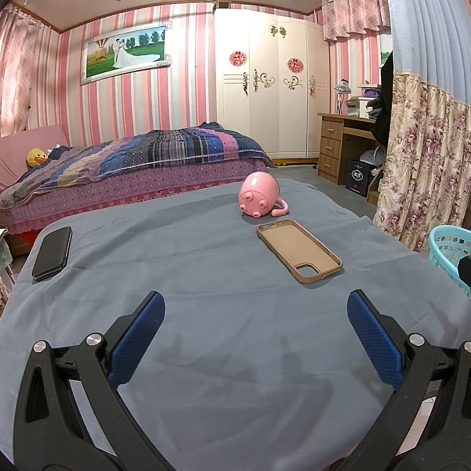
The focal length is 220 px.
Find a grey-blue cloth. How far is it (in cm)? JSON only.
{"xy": [255, 373], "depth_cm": 17.4}
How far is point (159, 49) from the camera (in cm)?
209.6
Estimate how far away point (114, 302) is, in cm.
23.8
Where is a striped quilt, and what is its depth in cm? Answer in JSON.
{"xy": [209, 142], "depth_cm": 124.5}
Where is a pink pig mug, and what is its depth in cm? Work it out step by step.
Location: (259, 190)
Edge pixels: (261, 171), (264, 214)
Size in the image = √((264 - 261)² + (214 - 171)²) = 43 px
Real size ≈ 8.8 cm
Distance = focal length × real size / size in the image = 220 × 8.8 / 43 = 45.0 cm
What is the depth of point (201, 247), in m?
0.35
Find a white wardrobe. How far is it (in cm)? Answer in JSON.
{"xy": [267, 102], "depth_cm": 244.5}
